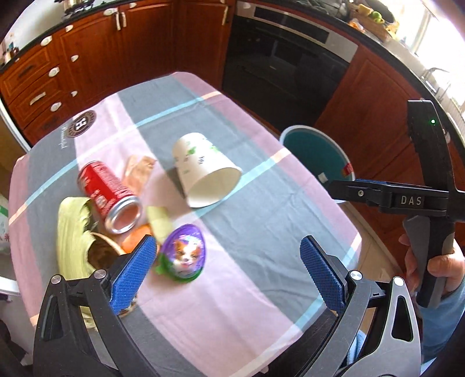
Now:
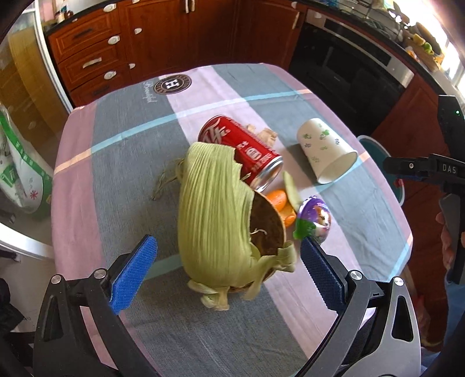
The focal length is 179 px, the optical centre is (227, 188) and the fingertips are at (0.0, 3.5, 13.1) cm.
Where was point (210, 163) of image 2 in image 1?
[66, 220]
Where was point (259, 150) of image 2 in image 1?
[106, 196]
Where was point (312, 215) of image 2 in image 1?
[171, 251]
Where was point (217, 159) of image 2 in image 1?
[69, 215]
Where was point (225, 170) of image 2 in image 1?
[72, 225]
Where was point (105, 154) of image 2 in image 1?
[34, 207]
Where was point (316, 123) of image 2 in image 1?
[184, 142]
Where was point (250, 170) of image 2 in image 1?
[101, 218]
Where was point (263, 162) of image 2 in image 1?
[106, 209]
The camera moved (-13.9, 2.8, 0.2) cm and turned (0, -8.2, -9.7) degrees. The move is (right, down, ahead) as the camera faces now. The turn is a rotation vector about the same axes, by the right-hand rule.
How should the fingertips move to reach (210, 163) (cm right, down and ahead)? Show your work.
Same point in image 1: (66, 220)
Lens distortion: too large to triangulate
Depth ≈ 14.1 cm
Right of the camera = (x - centre x) * depth / focal length = (210 - 227) * 14.1 / 179 = -1.3 cm
Down from the camera = (y - centre y) * depth / focal length = (163 - 188) * 14.1 / 179 = -2.0 cm
From the fingertips = (right, down, depth) - fingertips = (-1.3, -2.0, 14.1) - (0.0, 3.5, 13.1) = (-1.3, -5.5, 1.0) cm
Between the fingers? no
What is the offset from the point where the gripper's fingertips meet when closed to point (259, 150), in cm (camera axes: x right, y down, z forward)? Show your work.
Same point in image 1: (106, 196)
Lens distortion: too large to triangulate
Depth ≈ 17.7 cm
Right of the camera ≈ 3.3 cm
Down from the camera ≈ -3.9 cm
From the fingertips = (right, down, depth) - fingertips = (3.3, -3.9, 17.7) - (0.0, 3.5, 13.1) = (3.3, -7.4, 4.6) cm
Between the fingers? no
